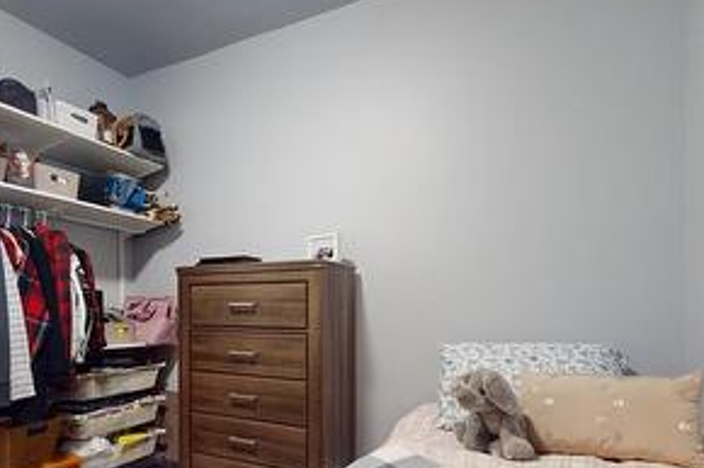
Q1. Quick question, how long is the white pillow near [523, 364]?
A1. 64 centimetres

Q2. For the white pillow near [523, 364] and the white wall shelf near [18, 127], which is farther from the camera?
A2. the white wall shelf

